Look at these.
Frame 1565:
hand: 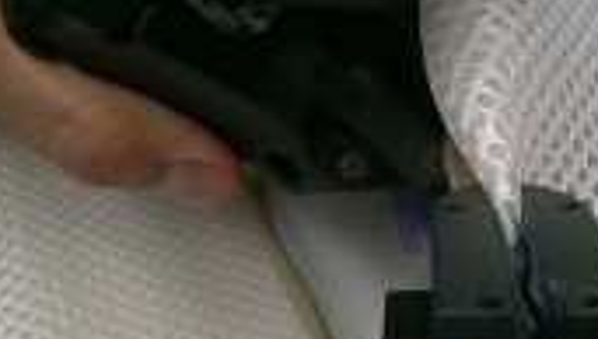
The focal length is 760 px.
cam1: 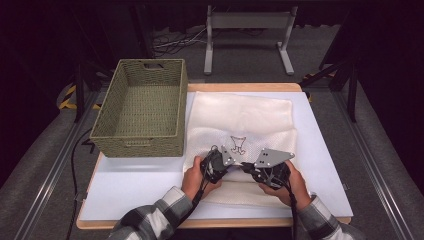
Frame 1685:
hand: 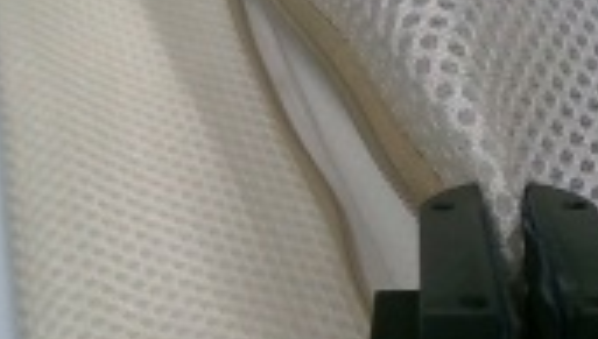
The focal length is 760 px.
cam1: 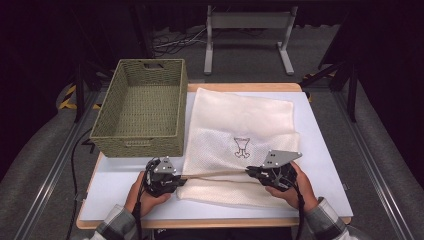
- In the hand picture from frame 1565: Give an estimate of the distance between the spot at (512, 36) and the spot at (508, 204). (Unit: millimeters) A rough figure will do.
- 46 millimeters.
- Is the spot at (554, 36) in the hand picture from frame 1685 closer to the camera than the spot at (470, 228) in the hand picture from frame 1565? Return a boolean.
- False
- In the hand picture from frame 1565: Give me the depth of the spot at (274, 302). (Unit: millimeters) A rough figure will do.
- 186 millimeters.
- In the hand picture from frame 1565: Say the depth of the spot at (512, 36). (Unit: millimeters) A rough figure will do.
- 134 millimeters.
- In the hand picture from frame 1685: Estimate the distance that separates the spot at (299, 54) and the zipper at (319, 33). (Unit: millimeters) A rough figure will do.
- 17 millimeters.
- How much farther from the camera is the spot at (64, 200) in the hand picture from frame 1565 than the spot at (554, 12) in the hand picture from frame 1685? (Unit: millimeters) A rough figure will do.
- 39 millimeters.
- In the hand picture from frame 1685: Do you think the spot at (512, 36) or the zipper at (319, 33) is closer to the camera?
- The spot at (512, 36).
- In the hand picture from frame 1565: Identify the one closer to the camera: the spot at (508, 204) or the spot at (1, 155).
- The spot at (508, 204).
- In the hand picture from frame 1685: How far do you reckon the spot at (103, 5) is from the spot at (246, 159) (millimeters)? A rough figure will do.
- 77 millimeters.
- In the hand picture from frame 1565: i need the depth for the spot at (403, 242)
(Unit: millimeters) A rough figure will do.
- 187 millimeters.
